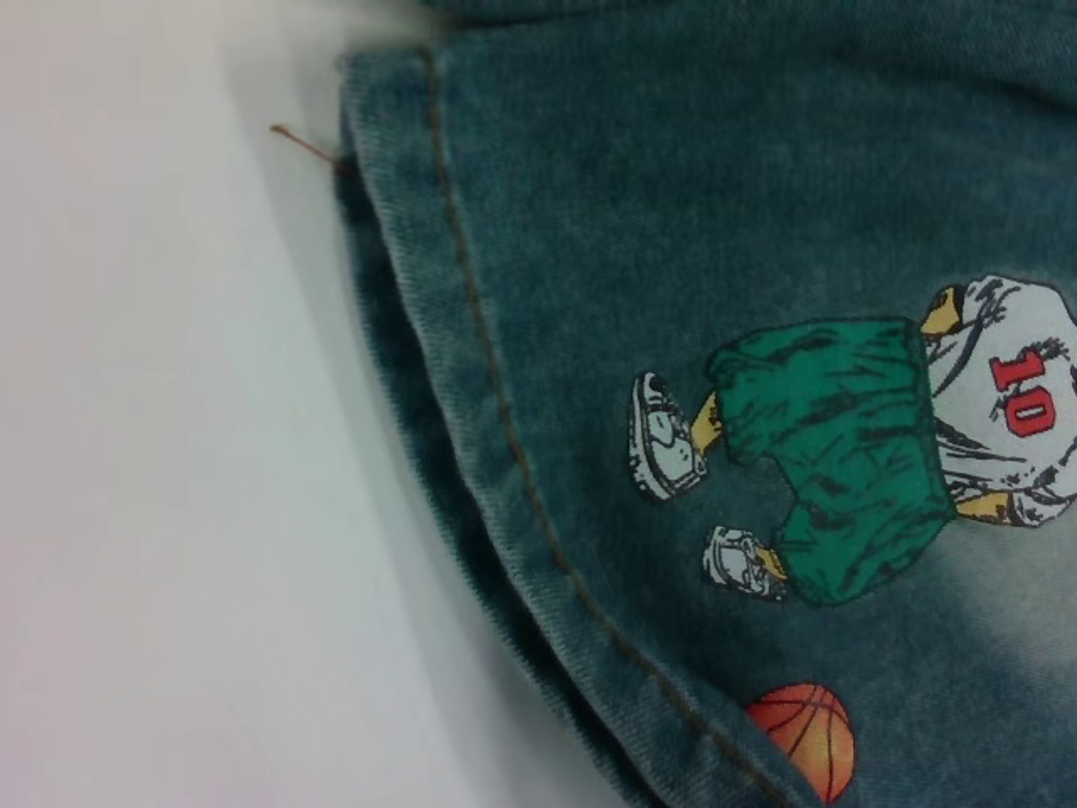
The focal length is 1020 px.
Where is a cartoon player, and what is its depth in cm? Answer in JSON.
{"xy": [902, 428], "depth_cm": 22.9}
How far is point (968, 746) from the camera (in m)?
0.218
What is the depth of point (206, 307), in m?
0.172
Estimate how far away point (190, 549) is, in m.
0.170
